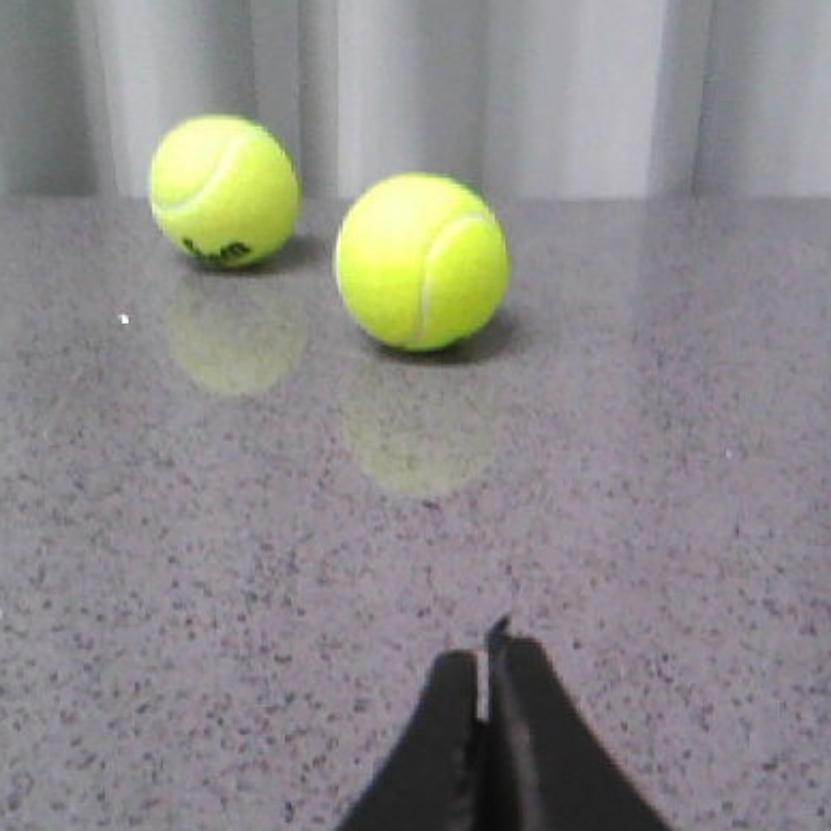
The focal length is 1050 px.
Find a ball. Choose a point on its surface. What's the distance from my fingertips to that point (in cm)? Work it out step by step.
Where the fingertips would meet: at (497, 725), depth ≈ 11.7 cm
Ball: at (422, 262), depth ≈ 37.7 cm
Forward = object depth − fingertip depth = 37.7 − 11.7 = 26.0 cm
Right of the fingertips ≈ -2.0 cm
Down from the fingertips ≈ -9.4 cm
Distance = √(forward² + right² + down²) = √(26.0² + (-2.0)² + (-9.4)²) = 27.7 cm
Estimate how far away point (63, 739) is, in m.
0.221
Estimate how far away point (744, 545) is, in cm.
29.7
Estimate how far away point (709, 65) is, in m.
0.632
